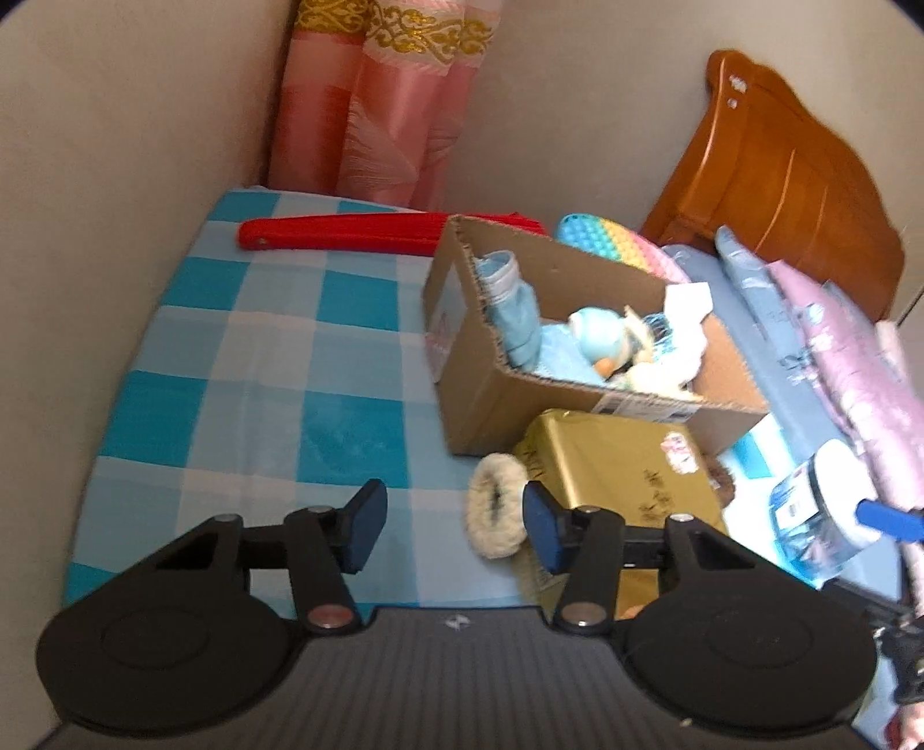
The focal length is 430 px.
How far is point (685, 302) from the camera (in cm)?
30.8
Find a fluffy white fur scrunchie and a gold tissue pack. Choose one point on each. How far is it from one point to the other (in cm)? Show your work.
Fluffy white fur scrunchie: pixel (495, 506), depth ~ 18.5 cm
Gold tissue pack: pixel (621, 471), depth ~ 17.4 cm
Offset across the image ~ 5.6 cm
Depth offset = 18.5 - 17.4 = 1.1 cm
Total distance = sqrt(offset across the image**2 + depth offset**2) = sqrt(5.6**2 + 1.1**2) = 5.7 cm
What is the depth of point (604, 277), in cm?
30.8
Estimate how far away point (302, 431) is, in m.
0.21
